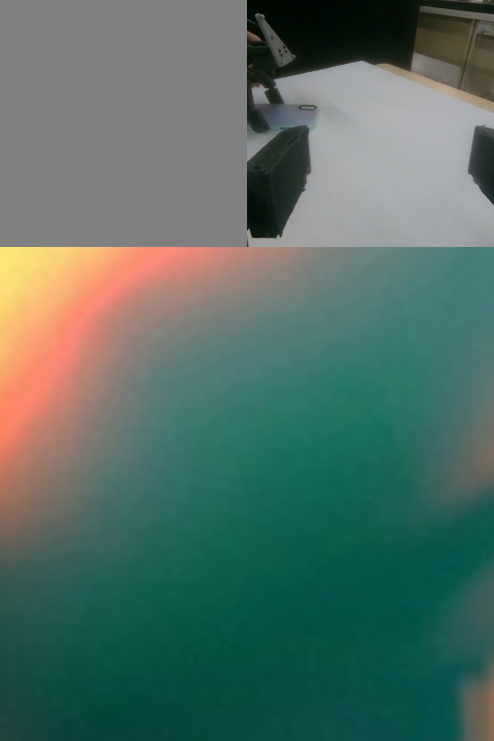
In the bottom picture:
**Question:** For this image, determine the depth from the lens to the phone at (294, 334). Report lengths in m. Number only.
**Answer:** 0.082

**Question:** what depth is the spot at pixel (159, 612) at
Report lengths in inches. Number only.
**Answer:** 3.3

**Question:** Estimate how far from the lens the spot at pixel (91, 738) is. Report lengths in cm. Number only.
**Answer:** 8.6

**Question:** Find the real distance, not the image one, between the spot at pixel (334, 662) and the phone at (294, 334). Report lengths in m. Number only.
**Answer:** 0.028

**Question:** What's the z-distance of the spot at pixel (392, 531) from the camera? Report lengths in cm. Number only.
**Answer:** 8.5

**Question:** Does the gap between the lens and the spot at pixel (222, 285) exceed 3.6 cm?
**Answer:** Yes.

